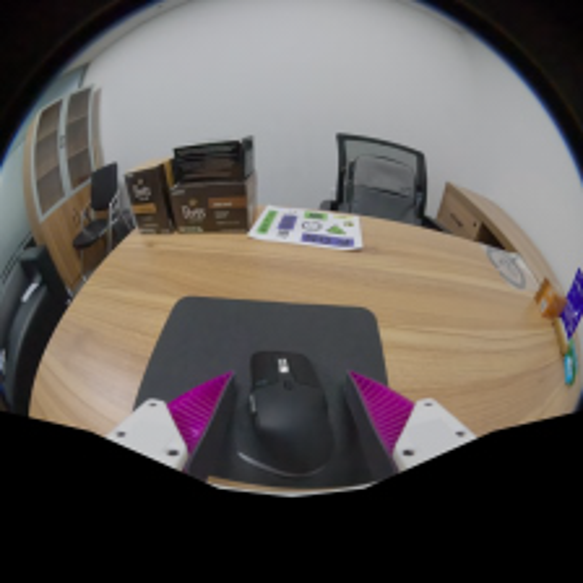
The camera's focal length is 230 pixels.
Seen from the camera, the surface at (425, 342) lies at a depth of 244 millimeters.
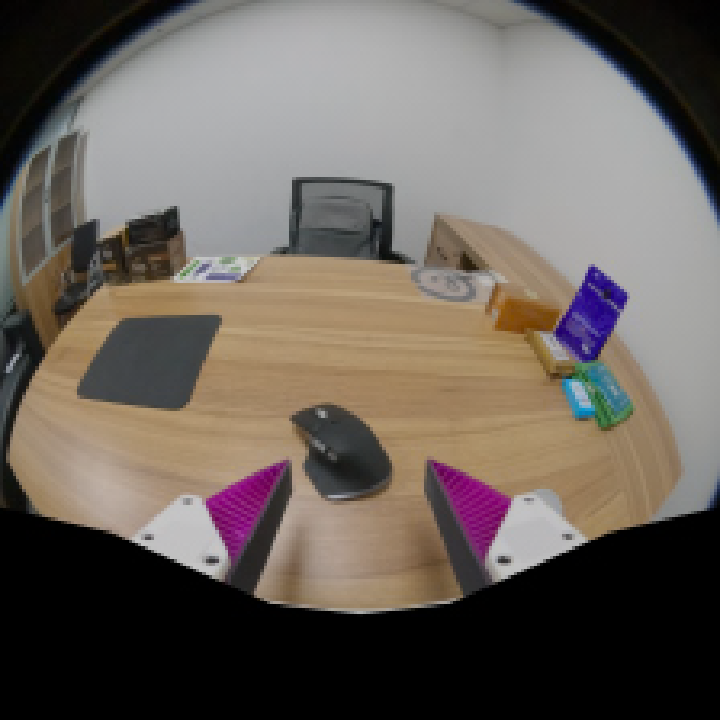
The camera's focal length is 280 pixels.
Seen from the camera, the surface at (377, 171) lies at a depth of 1408 millimeters.
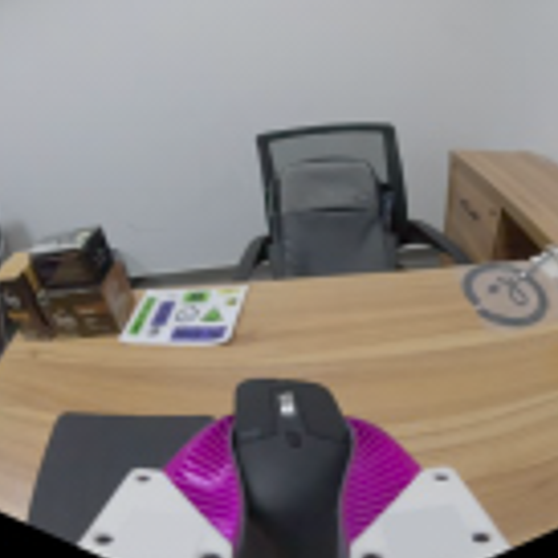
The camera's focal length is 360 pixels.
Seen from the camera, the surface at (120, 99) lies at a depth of 1436 millimeters.
